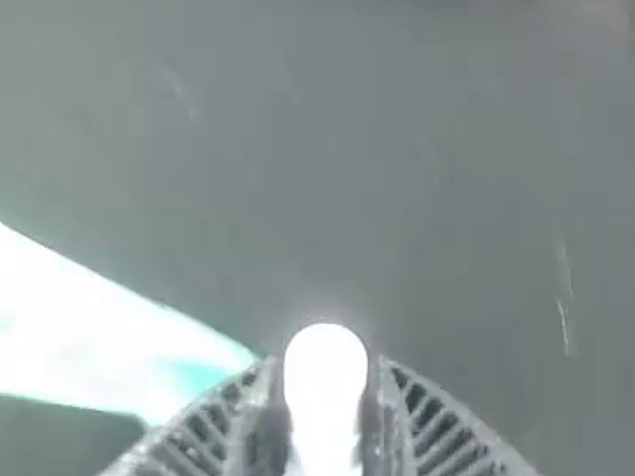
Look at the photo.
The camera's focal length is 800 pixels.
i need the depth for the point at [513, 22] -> About 0.465 metres
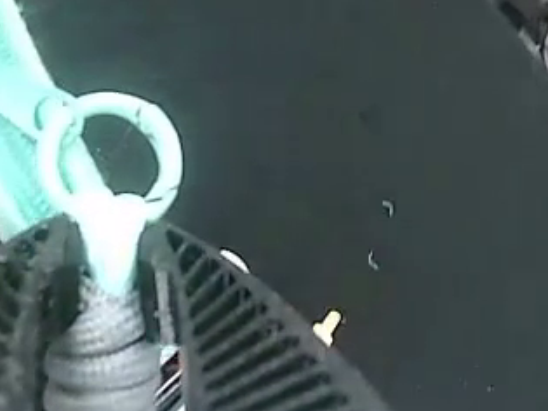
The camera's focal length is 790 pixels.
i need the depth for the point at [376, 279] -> About 0.400 metres
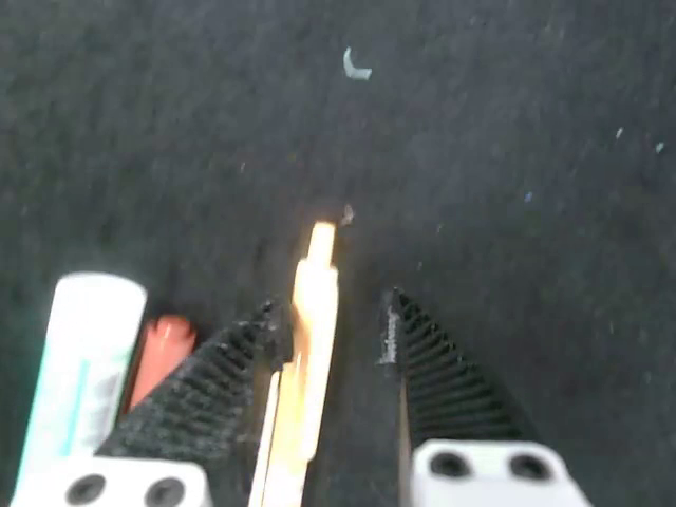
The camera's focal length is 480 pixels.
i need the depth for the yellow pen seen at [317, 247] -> About 0.125 metres
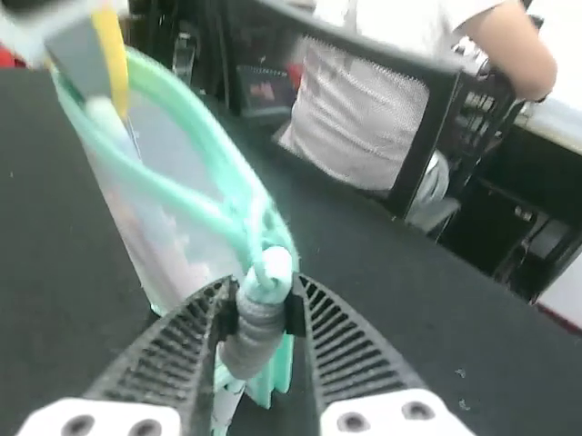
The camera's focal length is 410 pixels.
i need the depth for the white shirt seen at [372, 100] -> About 0.635 metres
